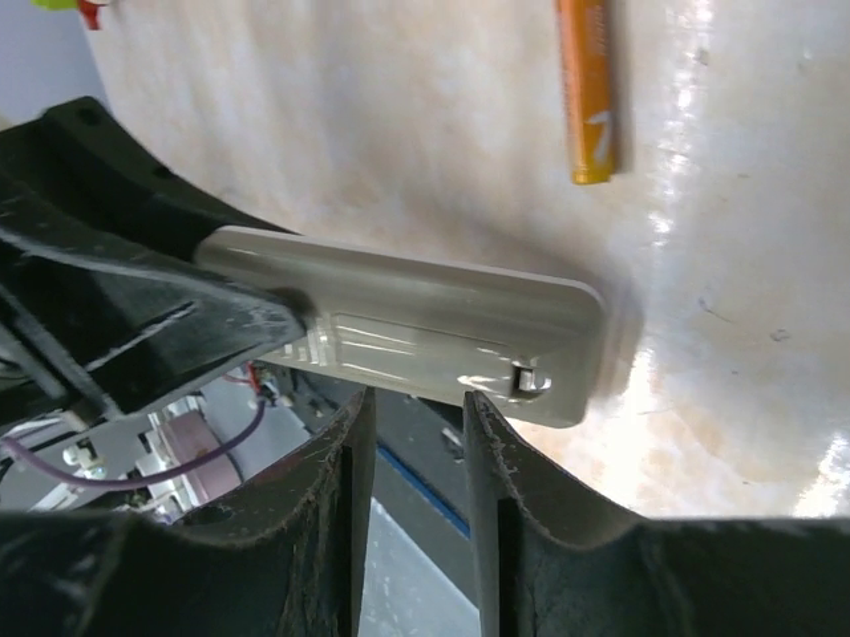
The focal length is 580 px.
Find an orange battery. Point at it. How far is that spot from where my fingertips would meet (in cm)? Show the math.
Where the fingertips would meet: pixel (419, 401), depth ≈ 14.9 cm
Orange battery: pixel (585, 47), depth ≈ 12.8 cm
Forward = object depth - fingertip depth = 12.8 - 14.9 = -2.1 cm
Right of the fingertips ≈ 3.8 cm
Down from the fingertips ≈ -8.2 cm
Straight-line distance = sqrt(forward^2 + right^2 + down^2) = sqrt((-2.1)^2 + 3.8^2 + (-8.2)^2) = 9.3 cm
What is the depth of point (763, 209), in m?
0.12
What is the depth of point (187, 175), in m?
0.45
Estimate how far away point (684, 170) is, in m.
0.13
